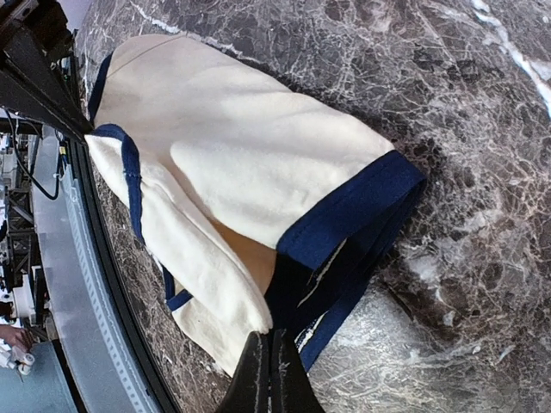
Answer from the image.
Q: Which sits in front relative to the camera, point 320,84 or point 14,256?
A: Point 320,84.
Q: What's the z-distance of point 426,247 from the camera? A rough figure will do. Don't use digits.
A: Eleven centimetres.
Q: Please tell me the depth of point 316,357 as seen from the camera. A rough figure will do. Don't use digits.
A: Thirteen centimetres.
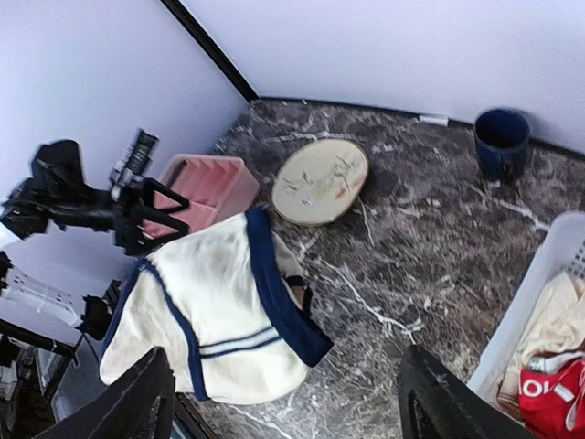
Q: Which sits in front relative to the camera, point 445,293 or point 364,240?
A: Point 445,293.
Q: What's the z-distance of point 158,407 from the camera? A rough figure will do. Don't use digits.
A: Eight centimetres.
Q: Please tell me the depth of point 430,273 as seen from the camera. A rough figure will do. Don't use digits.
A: Forty-two centimetres.
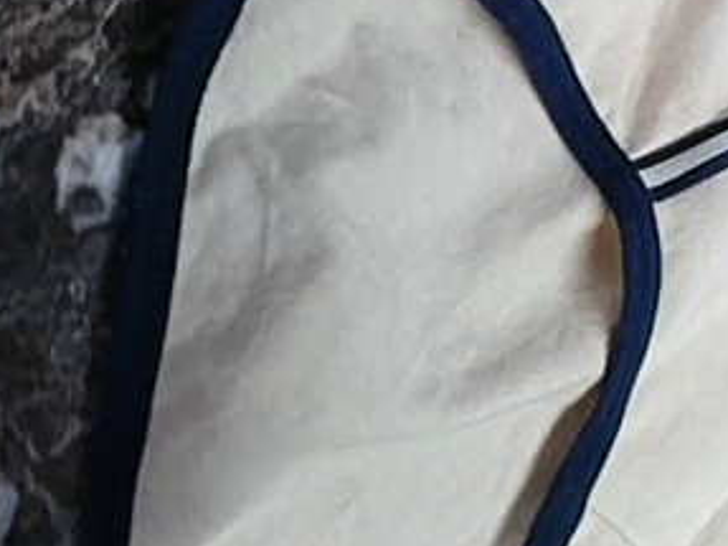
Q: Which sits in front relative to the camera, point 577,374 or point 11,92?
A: Point 11,92.
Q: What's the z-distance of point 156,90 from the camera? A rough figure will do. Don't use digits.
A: Twelve centimetres.
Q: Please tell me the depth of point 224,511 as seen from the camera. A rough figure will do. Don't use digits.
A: Thirteen centimetres.
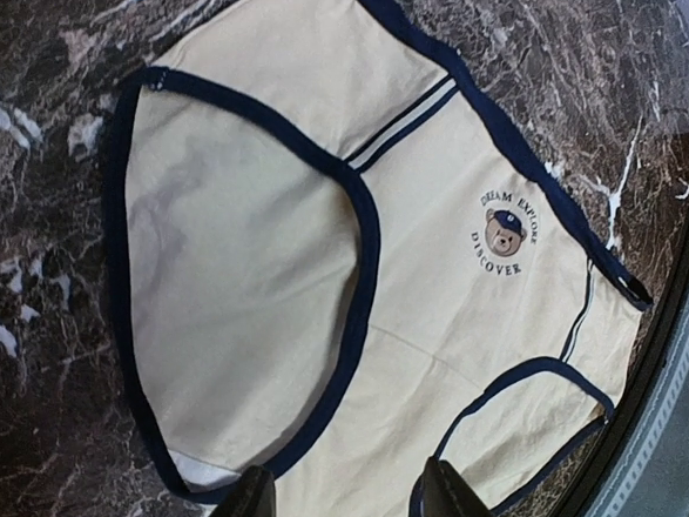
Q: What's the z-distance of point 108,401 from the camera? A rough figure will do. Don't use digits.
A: Twelve centimetres.
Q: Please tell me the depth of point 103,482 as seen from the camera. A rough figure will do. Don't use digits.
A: Eleven centimetres.
